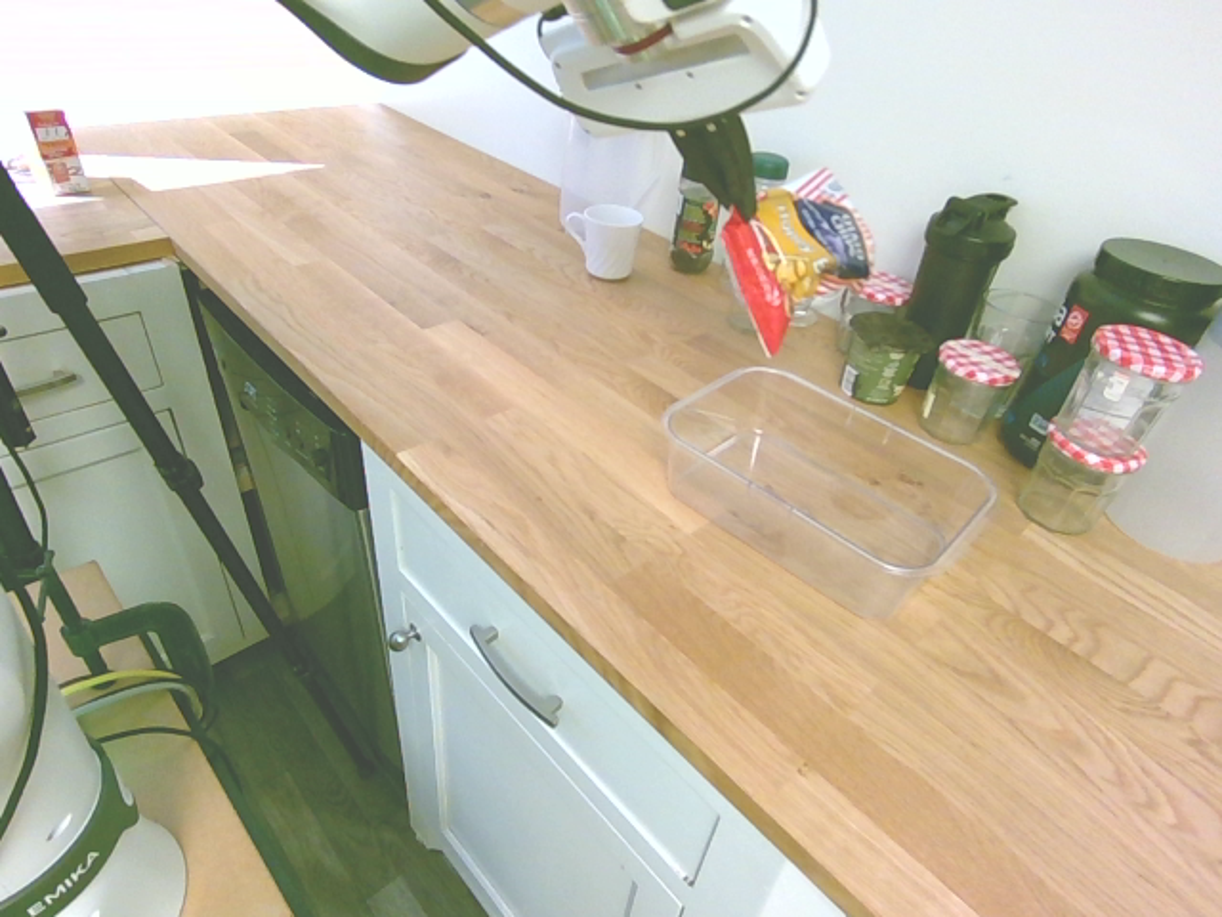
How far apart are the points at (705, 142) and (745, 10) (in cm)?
11.9
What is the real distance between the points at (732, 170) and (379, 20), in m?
0.258
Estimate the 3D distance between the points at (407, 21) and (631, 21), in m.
0.133
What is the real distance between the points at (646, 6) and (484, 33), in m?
0.100
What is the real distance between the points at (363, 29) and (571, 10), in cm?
13.0
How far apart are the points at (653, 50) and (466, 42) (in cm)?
13.4
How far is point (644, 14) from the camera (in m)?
0.435
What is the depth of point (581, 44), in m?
0.507
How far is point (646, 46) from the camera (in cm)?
46.5
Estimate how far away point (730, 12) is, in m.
0.418
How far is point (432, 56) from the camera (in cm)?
42.2
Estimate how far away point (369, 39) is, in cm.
40.8
